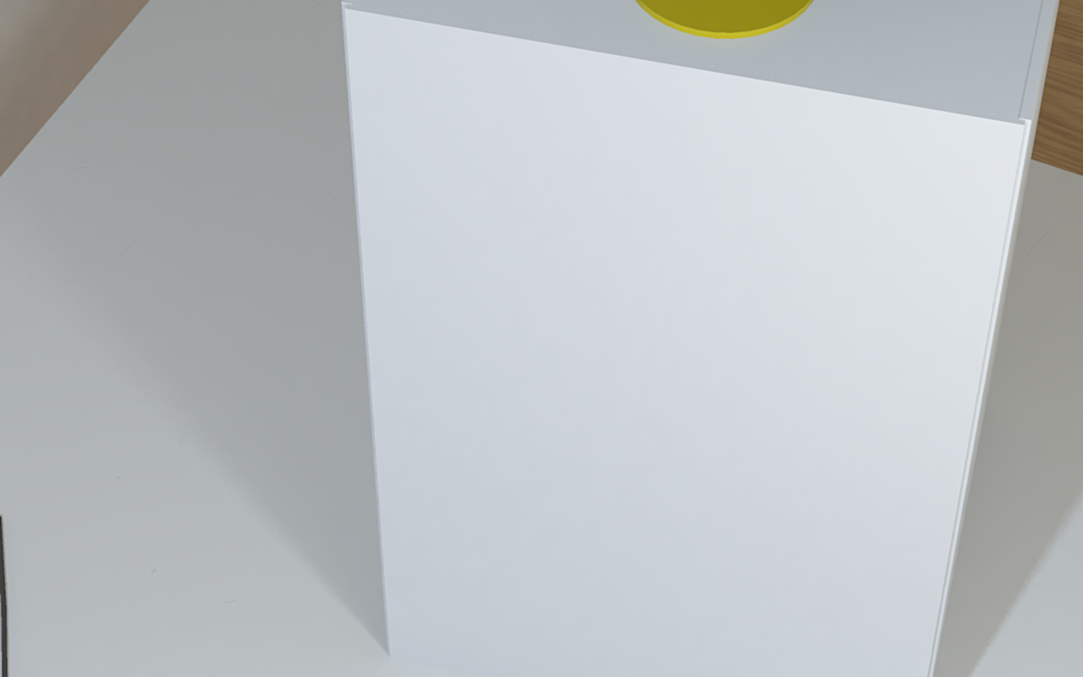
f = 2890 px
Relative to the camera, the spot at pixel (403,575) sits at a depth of 173cm.
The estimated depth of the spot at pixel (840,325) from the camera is 147cm.
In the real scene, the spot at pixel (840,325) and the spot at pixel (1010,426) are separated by 48cm, point to point.
